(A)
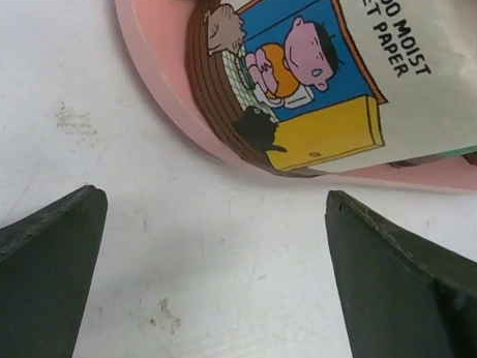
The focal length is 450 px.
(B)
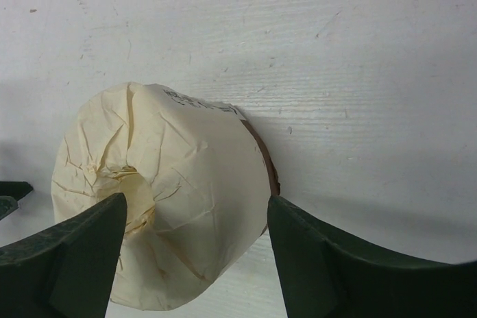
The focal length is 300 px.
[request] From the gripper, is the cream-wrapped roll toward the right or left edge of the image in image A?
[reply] right
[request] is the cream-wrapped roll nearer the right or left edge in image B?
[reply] left
